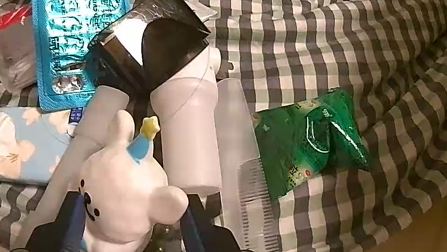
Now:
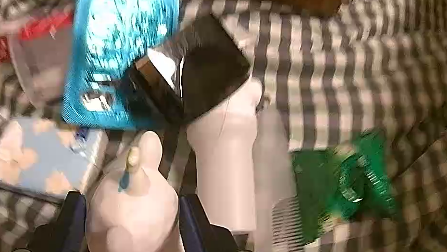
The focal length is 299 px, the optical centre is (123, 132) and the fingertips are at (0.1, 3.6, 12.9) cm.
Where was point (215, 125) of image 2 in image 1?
[176, 90]
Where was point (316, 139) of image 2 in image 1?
[282, 100]
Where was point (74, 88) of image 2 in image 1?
[44, 76]
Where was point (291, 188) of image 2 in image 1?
[260, 147]
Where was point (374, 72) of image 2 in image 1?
[337, 34]
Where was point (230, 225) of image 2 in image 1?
[194, 181]
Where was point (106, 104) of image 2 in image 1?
[77, 86]
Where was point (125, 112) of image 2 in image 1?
[95, 89]
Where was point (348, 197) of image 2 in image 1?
[317, 149]
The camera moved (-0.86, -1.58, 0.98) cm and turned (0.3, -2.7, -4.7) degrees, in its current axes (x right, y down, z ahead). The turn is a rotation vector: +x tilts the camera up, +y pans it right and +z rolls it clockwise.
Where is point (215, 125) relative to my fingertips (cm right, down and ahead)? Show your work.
Same point in image 1: (176, 90)
Lens distortion: small
Without the rotation = (176, 90) rotated by (-0.3, 2.7, 4.7) degrees = (194, 96)
Disparity in y = 96 − 125 = -29 px
Pixels from centre = 96 − 132 = -36 px
Depth = (focal length × move down − pixels from centre × move ahead) ÷ disparity = (299 × (-1.58) − (-36) × 0.98) ÷ (-29) = (-472.42 − (-35.28)) ÷ (-29) = -437.14 ÷ (-29) = 15.1 cm
Right of the camera ≈ 4.8 cm
Down from the camera ≈ -0.4 cm
From the fingertips = (right, down, depth) − fingertips = (4.8, -0.4, 15.1) − (0.1, 3.6, 12.9) = (4.7, -4.0, 2.2) cm
Would the fingertips close on that exact spot? no
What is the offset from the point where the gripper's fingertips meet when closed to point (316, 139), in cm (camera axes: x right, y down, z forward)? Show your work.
Same point in image 1: (282, 100)
Lens distortion: too large to triangulate
Estimated depth ≈ 16.5 cm
Right of the camera ≈ 12.5 cm
Down from the camera ≈ 0.4 cm
From the fingertips = (right, down, depth) − fingertips = (12.5, 0.4, 16.5) − (0.1, 3.6, 12.9) = (12.4, -3.2, 3.6) cm
Would the fingertips close on that exact spot? no
